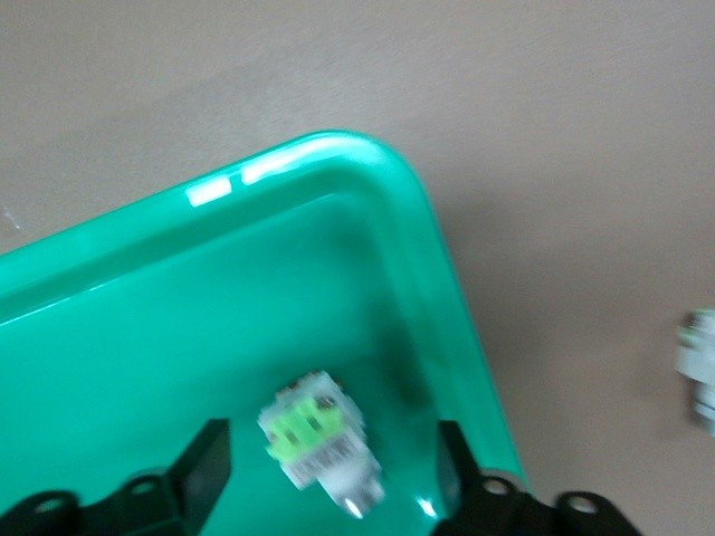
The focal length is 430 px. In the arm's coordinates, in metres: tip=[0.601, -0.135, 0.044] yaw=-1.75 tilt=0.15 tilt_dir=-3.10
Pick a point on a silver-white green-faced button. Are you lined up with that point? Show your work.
Silver-white green-faced button: at (317, 441)
Where the gripper would land: (335, 404)
Error right in the picture ≈ -0.009 m
Error up in the picture ≈ -0.015 m
Picture right, in the arm's axes = (cos(yaw), sin(yaw)) = (cos(-1.75), sin(-1.75)) = (-0.178, -0.984)
Picture up, in the arm's axes = (-sin(yaw), cos(yaw)) = (0.984, -0.178)
Move = error right × picture right + error up × picture up = -0.009 × (-0.178, -0.984) + (-0.015) × (0.984, -0.178) = (-0.013, 0.012) m
New position = tip + move = (0.601, -0.135) + (-0.013, 0.012) = (0.588, -0.123) m
Distance to move = √((-0.013)² + 0.012²) = 0.018 m
Lined up (within 0.02 m)? 0.018 < 0.02, so yes
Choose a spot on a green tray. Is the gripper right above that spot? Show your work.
Green tray: at (168, 313)
Where the gripper would land: (335, 404)
Error right in the picture ≈ -0.076 m
Error up in the picture ≈ 0.037 m
Picture right, in the arm's axes = (cos(yaw), sin(yaw)) = (cos(-1.75), sin(-1.75)) = (-0.178, -0.984)
Picture up, in the arm's axes = (-sin(yaw), cos(yaw)) = (0.984, -0.178)
Move = error right × picture right + error up × picture up = -0.076 × (-0.178, -0.984) + 0.037 × (0.984, -0.178) = (0.050, 0.068) m
New position = tip + move = (0.601, -0.135) + (0.050, 0.068) = (0.651, -0.067) m
Distance to move = √(0.050² + 0.068²) = 0.084 m
Lined up (within 0.02 m)? 0.084 ≥ 0.02, so no
